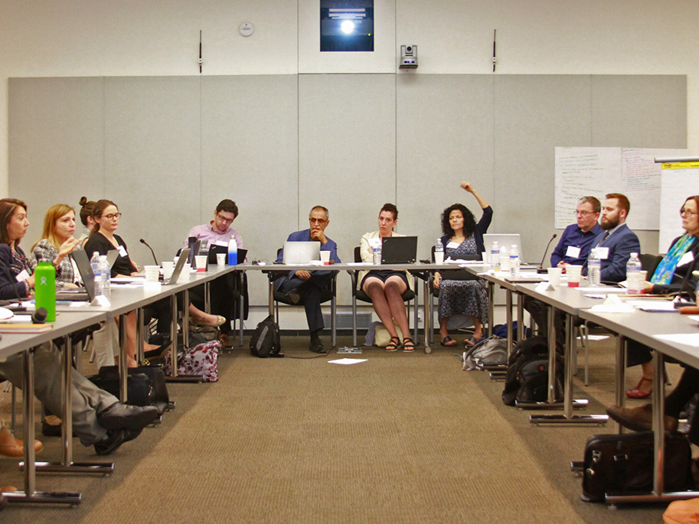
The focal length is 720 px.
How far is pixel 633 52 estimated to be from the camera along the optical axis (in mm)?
7206

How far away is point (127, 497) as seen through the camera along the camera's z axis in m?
2.59

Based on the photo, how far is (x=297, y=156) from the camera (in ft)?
23.4

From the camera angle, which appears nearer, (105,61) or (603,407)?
(603,407)

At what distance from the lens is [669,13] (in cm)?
720

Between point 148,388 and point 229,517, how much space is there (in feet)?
4.35

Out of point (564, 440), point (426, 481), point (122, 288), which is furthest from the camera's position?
point (122, 288)

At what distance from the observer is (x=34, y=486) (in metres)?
2.51

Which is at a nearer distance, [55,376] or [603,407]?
[55,376]

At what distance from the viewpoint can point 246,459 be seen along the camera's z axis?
3.05 meters

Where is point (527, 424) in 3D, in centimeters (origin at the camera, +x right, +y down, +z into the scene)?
(90, 83, 365)

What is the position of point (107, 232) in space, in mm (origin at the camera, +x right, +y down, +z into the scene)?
(-1700, -210, 4984)

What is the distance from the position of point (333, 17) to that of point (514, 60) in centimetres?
185

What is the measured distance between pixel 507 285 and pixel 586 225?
4.24 ft

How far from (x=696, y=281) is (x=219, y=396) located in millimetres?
2719

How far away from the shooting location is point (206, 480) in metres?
2.79

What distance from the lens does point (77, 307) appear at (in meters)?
2.95

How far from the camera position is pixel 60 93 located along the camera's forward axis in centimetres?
706

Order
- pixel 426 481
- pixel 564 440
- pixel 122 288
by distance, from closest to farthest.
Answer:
pixel 426 481
pixel 564 440
pixel 122 288

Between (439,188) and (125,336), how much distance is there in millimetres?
4420

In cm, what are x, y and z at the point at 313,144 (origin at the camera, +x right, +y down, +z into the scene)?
(-36, -117, 713)

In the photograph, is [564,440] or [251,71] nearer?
[564,440]

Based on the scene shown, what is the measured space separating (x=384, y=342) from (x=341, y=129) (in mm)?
2245
